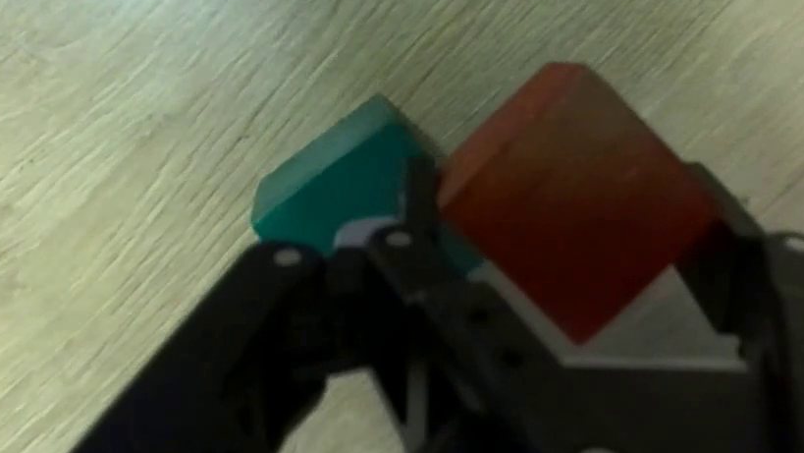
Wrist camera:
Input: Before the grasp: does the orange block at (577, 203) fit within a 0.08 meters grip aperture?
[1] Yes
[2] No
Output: 1
